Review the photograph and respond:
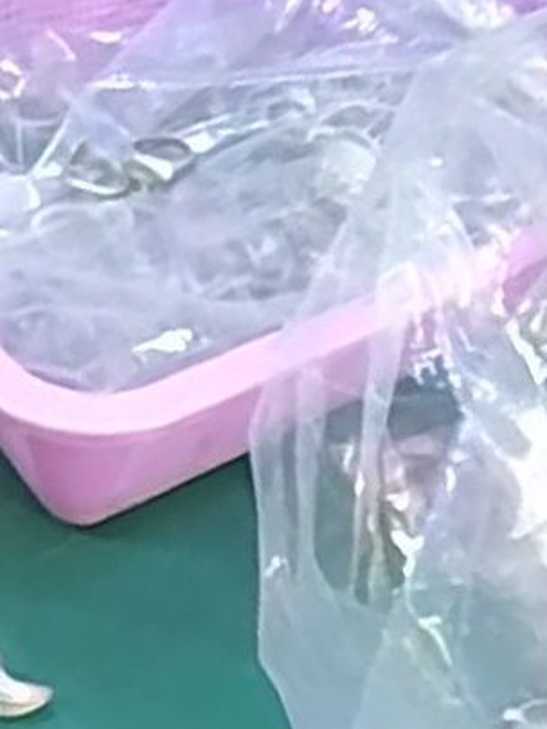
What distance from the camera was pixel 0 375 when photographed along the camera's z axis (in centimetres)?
32.2

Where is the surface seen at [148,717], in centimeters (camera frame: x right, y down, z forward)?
(-3.2, 9.1, 35.0)

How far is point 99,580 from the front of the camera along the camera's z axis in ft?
1.238

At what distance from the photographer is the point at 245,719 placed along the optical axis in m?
0.352

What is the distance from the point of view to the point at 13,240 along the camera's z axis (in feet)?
1.339

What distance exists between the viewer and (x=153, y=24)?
496 mm

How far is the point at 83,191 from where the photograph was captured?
44.2cm

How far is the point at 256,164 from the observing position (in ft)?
1.499

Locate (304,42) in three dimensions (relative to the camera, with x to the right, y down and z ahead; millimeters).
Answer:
(11, -116, 483)

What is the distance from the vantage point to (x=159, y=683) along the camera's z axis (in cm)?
35.8

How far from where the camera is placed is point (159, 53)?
19.58 inches
